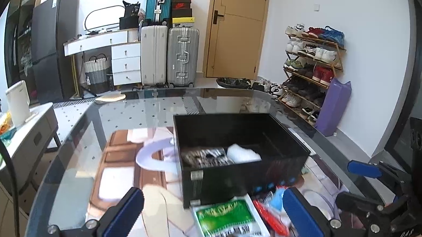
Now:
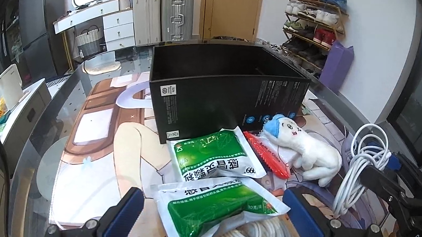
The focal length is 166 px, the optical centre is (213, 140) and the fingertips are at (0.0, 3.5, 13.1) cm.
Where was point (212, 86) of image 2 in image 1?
[232, 171]
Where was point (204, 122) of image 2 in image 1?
[221, 193]
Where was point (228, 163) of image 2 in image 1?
[241, 228]
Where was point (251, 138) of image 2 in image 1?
[259, 206]
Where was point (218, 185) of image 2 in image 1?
out of view
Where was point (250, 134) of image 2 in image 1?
[258, 202]
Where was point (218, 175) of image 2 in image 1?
[234, 236]
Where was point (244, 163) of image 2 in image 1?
[253, 228]
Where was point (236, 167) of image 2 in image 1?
[248, 231]
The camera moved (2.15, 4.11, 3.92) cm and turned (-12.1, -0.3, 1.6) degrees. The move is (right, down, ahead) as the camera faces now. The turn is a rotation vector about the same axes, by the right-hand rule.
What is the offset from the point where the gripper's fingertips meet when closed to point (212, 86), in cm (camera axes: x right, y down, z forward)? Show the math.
Same point in image 1: (232, 171)
Lens distortion: small
Corrected for the turn = (232, 171) rotated by (12.1, 0.3, -1.6) degrees = (233, 135)
Disparity in y = 135 - 86 = 49 px
Pixels from centre = 135 - 140 = -5 px
Depth = (focal length · move down - pixels from centre · move ahead) / disparity = (166 · 4.11 - (-5) · 3.92) / 49 = (682.26 - (-19.6)) / 49 = 701.86 / 49 = 14.3 cm
Right of the camera = (x - centre x) · depth / focal length = (212 - 213) · 14.3 / 166 = -0.1 cm
Down from the camera = (y - centre y) · depth / focal length = (86 - 140) · 14.3 / 166 = -4.7 cm
Offset = (right, down, depth) - fingertips = (-0.1, -4.7, 14.3) - (0.0, 3.5, 13.1) = (-0.1, -8.2, 1.2) cm
Would closing now pinch that exact spot? no
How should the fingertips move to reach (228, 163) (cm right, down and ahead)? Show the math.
Same point in image 1: (241, 228)
Lens distortion: too large to triangulate
Estimated depth ≈ 13.9 cm
Right of the camera = (x - centre x) · depth / focal length = (228 - 213) · 13.9 / 166 = 1.3 cm
Down from the camera = (y - centre y) · depth / focal length = (163 - 140) · 13.9 / 166 = 1.9 cm
Offset = (right, down, depth) - fingertips = (1.3, 1.9, 13.9) - (0.0, 3.5, 13.1) = (1.3, -1.6, 0.8) cm
Would closing now pinch that exact spot? maybe
